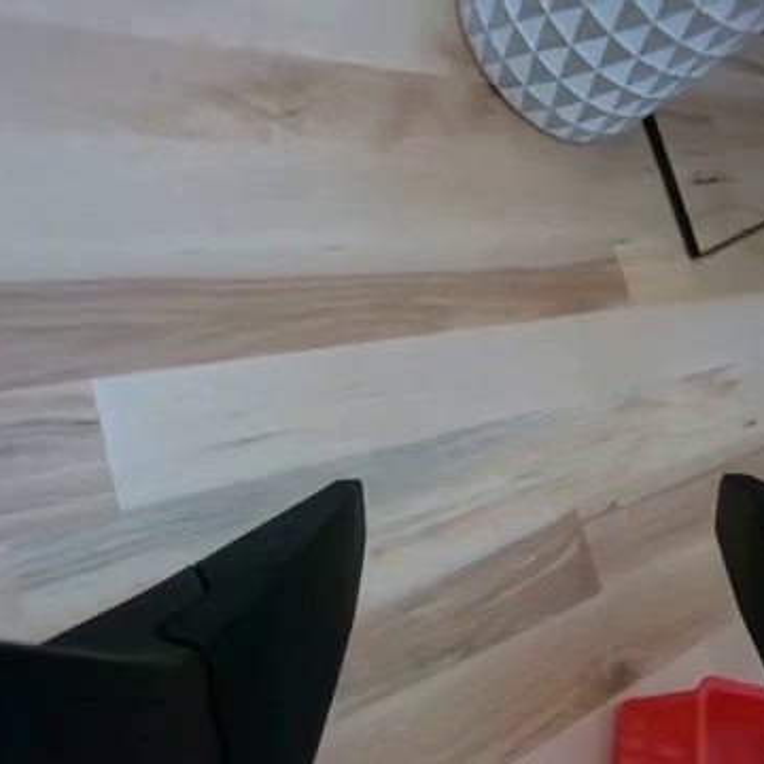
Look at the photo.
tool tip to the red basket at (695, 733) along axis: 99 mm
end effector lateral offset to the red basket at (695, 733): 70 mm to the right
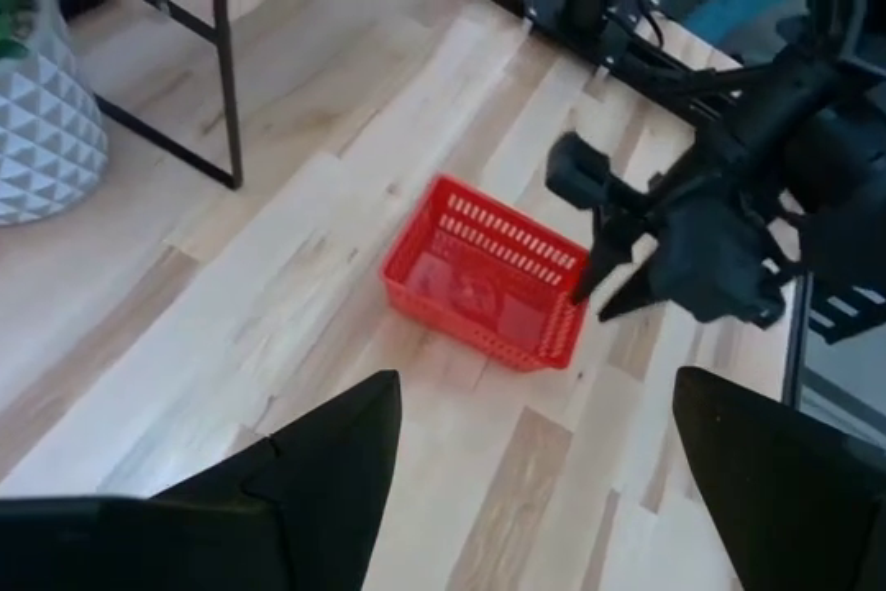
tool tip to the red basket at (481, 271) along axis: 353 mm
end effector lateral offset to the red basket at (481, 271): 18 mm to the left
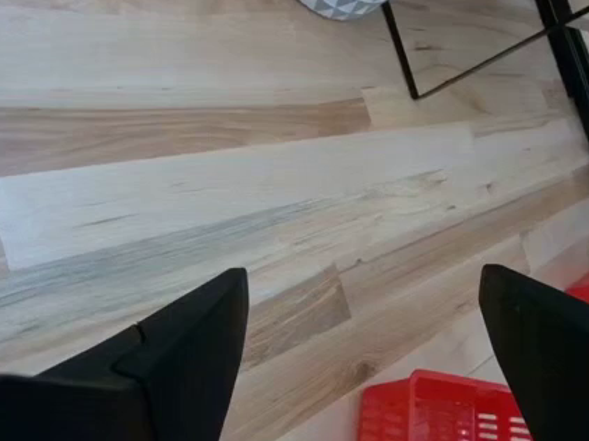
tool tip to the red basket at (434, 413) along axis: 176 mm
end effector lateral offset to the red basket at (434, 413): 76 mm to the right
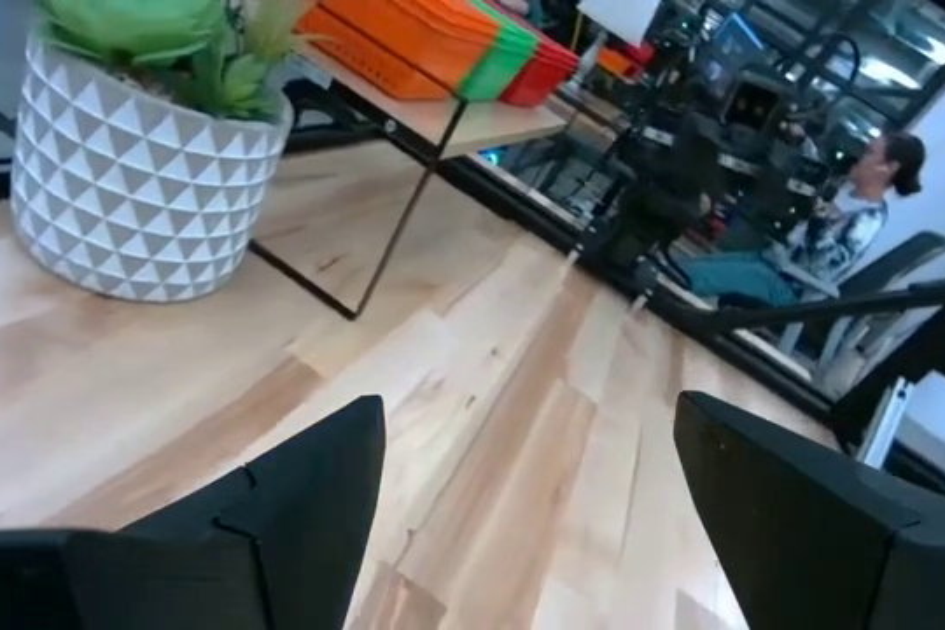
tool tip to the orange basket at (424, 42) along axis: 311 mm
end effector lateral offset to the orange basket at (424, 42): 46 mm to the left
